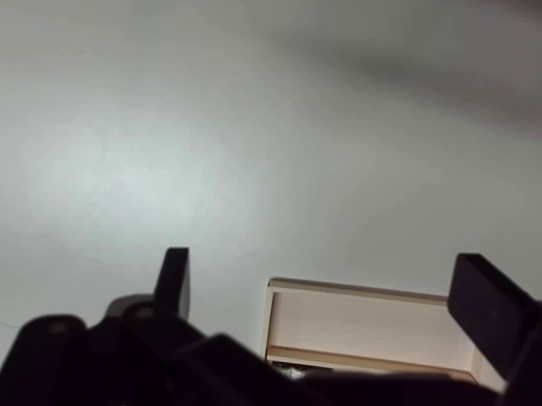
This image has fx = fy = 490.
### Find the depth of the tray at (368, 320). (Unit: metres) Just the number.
0.587

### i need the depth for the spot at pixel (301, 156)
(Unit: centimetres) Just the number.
56.0

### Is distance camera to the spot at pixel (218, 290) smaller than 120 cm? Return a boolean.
true

